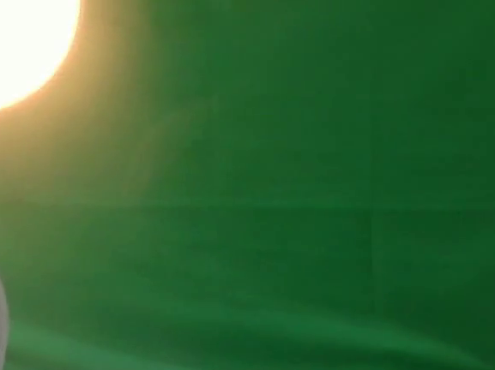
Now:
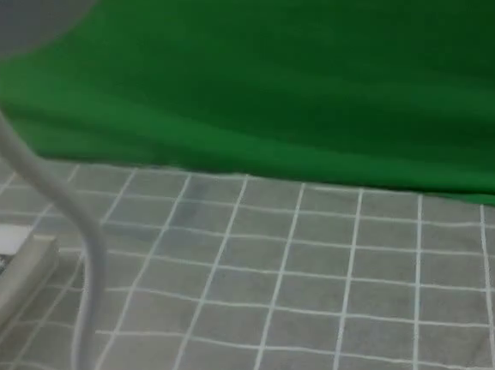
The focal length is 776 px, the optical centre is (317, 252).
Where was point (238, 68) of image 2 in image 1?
[133, 295]
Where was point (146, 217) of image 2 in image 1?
out of view
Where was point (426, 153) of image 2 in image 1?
out of view
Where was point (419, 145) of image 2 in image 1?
[294, 369]
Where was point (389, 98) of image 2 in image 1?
[267, 325]
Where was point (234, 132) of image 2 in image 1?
[124, 355]
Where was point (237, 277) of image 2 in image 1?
out of view
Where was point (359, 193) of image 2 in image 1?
out of view
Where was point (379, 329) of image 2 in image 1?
out of view
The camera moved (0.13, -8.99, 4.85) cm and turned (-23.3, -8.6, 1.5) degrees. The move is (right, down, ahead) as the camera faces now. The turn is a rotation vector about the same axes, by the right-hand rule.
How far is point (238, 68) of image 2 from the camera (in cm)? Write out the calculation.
Match in image 1: (133, 295)
Lens distortion: small
With the camera's turn undone = (133, 295) rotated by (23.3, 8.6, -1.5) degrees = (244, -26)
Parallax in y = -26 − 68 = -94 px
Pixels from centre = -26 − 252 = -278 px
Depth = (focal length × move down − pixels from centre × move ahead) ÷ parallax = (776 × (-8.99) − (-278) × 4.85) ÷ (-94) = (-6976.24 − (-1348.3)) ÷ (-94) = -5627.94 ÷ (-94) = 59.9 cm
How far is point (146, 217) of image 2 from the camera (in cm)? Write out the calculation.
Match in image 1: out of view, so can't triangulate
Depth by eye ≈ 58.2 cm
